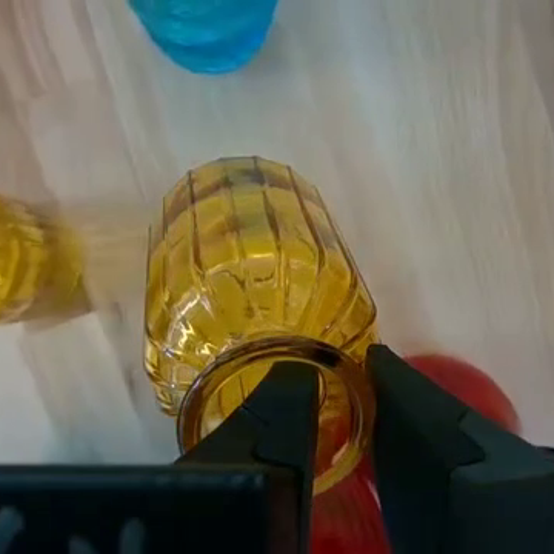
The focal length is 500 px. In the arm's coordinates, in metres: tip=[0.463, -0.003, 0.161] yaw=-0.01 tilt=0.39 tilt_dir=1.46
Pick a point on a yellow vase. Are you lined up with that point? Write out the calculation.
Yellow vase: pixel (257, 294)
Going straight down, the gripper lands at: (346, 368)
Error right in the picture ≈ -0.019 m
Error up in the picture ≈ 0.016 m
Picture right, in the arm's axes = (cos(yaw), sin(yaw)) = (cos(-0.01), sin(-0.01)) = (1.000, -0.010)
Picture up, in the arm's axes = (-sin(yaw), cos(yaw)) = (0.010, 1.000)
Move = error right × picture right + error up × picture up = -0.019 × (1.000, -0.010) + 0.016 × (0.010, 1.000) = (-0.019, 0.016) m
Goal = tip + move = (0.463, -0.003) + (-0.019, 0.016) = (0.444, 0.013) m
Length of the move = √((-0.019)² + 0.016²) = 0.025 m
Lined up (within 0.02 m)? 0.025 ≥ 0.02, so no
